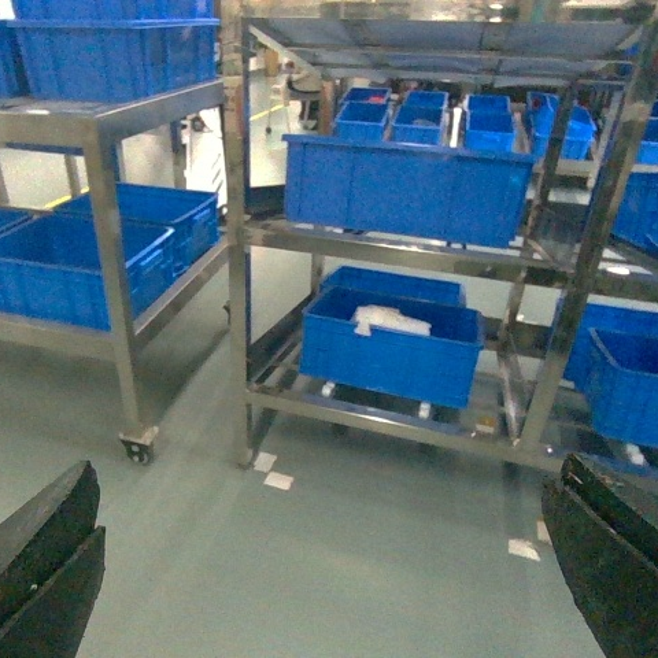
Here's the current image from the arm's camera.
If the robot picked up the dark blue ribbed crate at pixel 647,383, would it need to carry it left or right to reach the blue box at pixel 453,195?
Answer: left
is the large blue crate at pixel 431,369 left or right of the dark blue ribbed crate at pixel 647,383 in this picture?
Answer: left
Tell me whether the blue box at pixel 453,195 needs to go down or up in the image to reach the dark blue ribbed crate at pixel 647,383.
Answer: down
